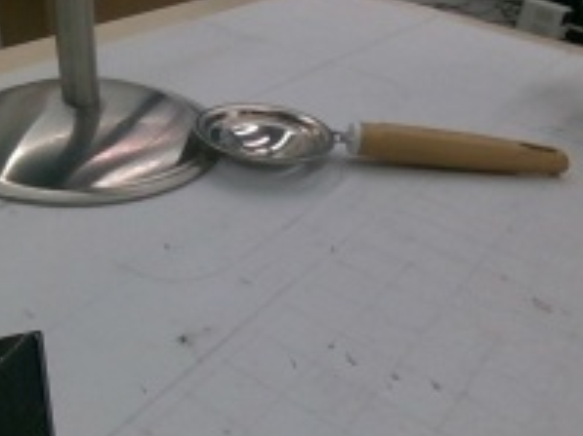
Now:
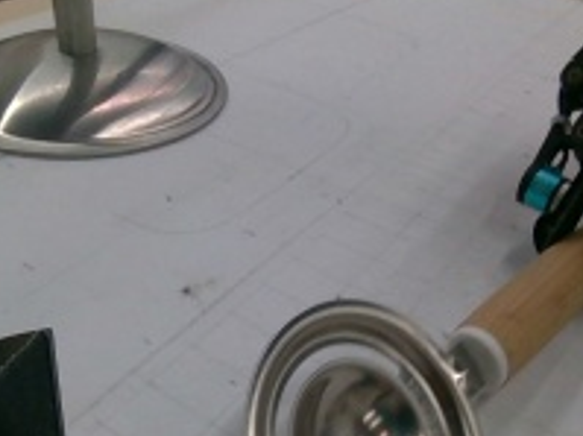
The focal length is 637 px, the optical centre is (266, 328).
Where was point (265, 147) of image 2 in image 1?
[260, 196]
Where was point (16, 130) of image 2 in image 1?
[18, 177]
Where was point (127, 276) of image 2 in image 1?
[125, 324]
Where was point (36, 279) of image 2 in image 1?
[36, 326]
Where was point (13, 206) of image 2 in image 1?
[15, 253]
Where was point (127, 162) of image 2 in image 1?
[127, 210]
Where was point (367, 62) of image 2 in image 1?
[360, 112]
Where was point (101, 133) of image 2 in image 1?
[101, 181]
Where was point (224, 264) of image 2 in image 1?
[219, 313]
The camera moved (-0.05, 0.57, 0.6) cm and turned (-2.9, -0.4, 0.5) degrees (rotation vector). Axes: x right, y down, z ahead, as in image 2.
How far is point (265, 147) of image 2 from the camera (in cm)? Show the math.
Same point in image 1: (260, 196)
Lens distortion: small
With the camera's turn undone = (260, 196) rotated by (2.9, 0.4, -0.5) degrees = (263, 162)
Disparity in y = 162 - 147 = 15 px
Pixels from centre = 162 - 328 = -166 px
Depth = (focal length * move down - pixels from centre * move ahead) / disparity = (637 * 0.57 - (-166) * 0.6) / 15 = (363.09 - (-99.6)) / 15 = 462.69 / 15 = 30.8 cm
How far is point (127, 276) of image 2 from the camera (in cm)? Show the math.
Same point in image 1: (125, 324)
Lens distortion: small
With the camera's turn undone = (125, 324) rotated by (2.9, 0.4, -0.5) degrees = (129, 293)
Disparity in y = 293 - 276 = 17 px
Pixels from centre = 293 - 328 = -35 px
Depth = (focal length * move down - pixels from centre * move ahead) / disparity = (637 * 0.57 - (-35) * 0.6) / 17 = (363.09 - (-21)) / 17 = 384.09 / 17 = 22.6 cm
